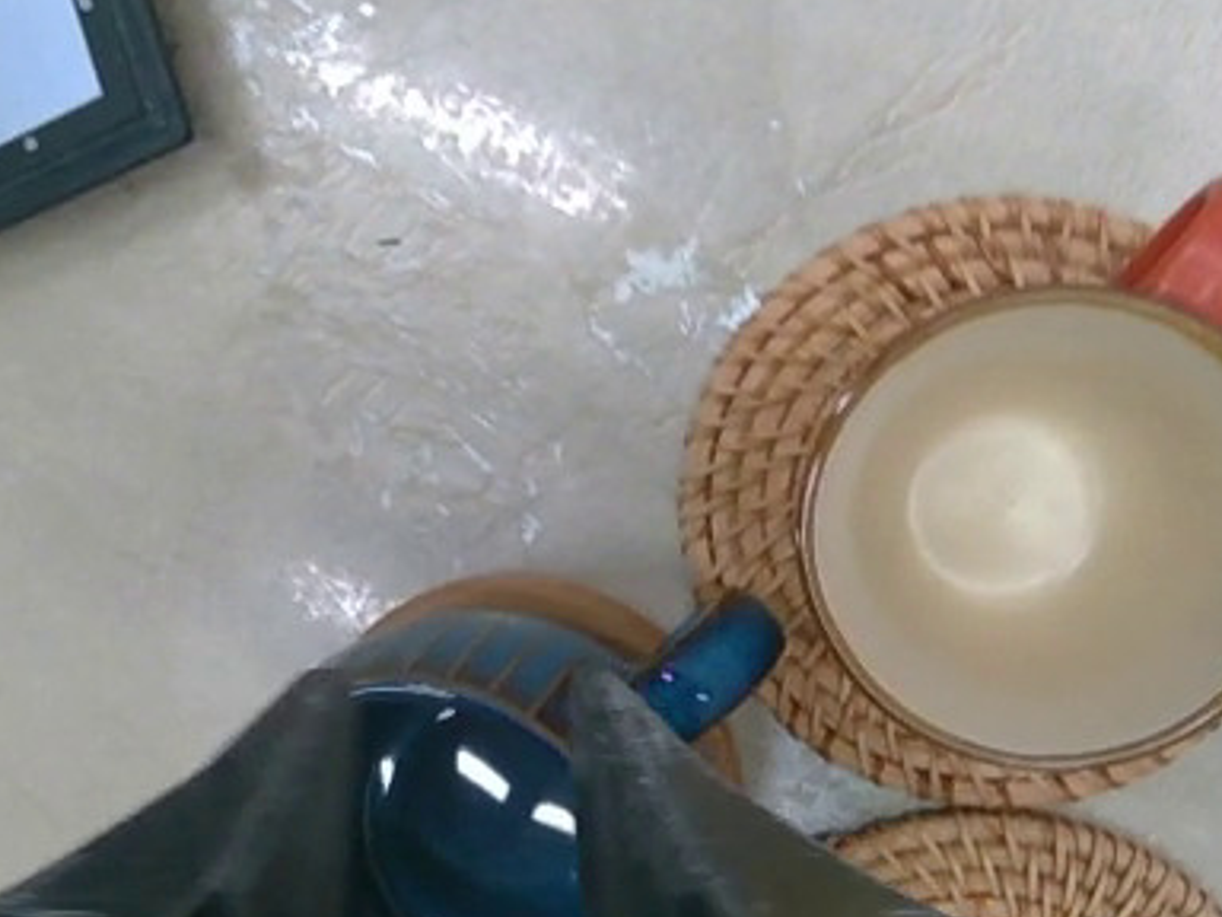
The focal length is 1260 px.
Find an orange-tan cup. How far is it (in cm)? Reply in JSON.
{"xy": [1064, 498], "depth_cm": 20.6}
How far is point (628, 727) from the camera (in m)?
0.120
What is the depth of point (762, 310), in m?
0.226
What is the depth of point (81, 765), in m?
0.282
